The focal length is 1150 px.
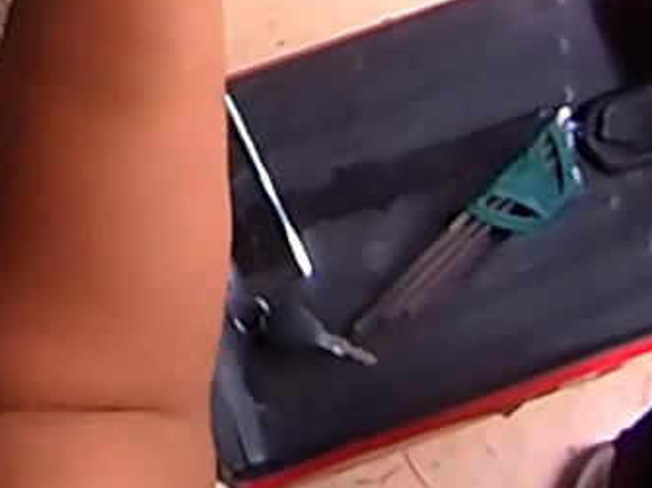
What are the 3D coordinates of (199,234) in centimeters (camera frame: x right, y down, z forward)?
(-3.9, -0.3, 35.5)

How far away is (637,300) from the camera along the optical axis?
0.698m

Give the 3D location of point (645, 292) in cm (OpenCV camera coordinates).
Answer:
(19.0, 2.9, 69.8)

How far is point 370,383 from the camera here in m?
0.674

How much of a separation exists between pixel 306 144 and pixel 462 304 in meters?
0.134

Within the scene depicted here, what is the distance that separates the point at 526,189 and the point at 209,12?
15.31 inches

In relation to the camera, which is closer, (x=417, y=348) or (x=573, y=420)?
(x=417, y=348)

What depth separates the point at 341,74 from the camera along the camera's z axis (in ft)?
2.341

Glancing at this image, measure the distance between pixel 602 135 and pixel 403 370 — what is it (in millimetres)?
191

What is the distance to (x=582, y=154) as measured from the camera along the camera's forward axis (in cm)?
71.4

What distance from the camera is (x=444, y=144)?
0.706 metres

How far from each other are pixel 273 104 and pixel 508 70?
149 millimetres

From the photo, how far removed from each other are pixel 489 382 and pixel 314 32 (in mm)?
469

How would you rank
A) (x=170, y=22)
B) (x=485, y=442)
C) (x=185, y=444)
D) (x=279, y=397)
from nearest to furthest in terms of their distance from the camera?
(x=170, y=22) < (x=185, y=444) < (x=279, y=397) < (x=485, y=442)

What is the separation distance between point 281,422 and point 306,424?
1.5 centimetres

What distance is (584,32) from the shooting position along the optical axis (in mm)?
724

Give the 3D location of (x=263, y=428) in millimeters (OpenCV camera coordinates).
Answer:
(-36, 106, 662)

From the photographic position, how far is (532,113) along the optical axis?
0.713 meters

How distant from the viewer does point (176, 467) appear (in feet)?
1.215

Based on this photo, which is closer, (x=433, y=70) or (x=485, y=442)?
(x=433, y=70)

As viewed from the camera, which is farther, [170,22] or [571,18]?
[571,18]

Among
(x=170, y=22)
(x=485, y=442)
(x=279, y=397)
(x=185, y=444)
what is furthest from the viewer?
(x=485, y=442)

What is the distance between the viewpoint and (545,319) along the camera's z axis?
0.696m
